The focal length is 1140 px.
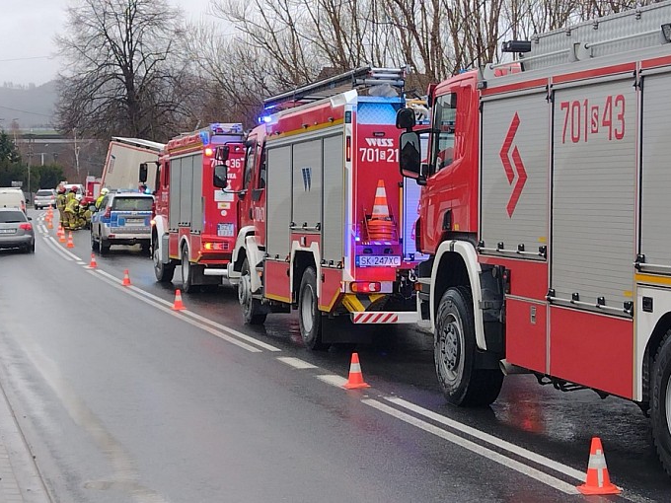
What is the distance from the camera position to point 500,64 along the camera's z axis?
10079 mm

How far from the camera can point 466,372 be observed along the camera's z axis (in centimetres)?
1011

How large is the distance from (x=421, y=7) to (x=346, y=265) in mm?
11064

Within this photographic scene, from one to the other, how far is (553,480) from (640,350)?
1.04 metres

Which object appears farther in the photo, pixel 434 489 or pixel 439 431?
pixel 439 431

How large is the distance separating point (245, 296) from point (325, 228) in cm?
395

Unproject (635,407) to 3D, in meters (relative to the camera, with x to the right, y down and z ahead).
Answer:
(2.75, 1.43, 10.44)

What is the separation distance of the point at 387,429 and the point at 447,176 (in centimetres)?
262

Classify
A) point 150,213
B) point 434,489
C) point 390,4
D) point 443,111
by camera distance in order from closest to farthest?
point 434,489 → point 443,111 → point 390,4 → point 150,213

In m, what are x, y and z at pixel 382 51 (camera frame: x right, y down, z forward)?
(1.06, -4.50, 25.63)

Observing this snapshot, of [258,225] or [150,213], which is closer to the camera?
[258,225]

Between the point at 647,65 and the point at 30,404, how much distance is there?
6396mm

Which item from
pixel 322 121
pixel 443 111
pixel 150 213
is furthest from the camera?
pixel 150 213

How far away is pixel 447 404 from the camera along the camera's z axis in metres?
10.6

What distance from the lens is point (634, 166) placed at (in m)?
7.60

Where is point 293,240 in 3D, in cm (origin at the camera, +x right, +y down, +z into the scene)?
(-56, -15, 1523)

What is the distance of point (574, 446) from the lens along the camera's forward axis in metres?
8.74

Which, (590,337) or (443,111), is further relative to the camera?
(443,111)

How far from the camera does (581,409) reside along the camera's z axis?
10.4 m

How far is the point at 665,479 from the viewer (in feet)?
24.9

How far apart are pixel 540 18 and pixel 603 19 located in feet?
46.1

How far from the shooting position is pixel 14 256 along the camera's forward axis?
3451 cm

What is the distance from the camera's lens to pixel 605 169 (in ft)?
26.1
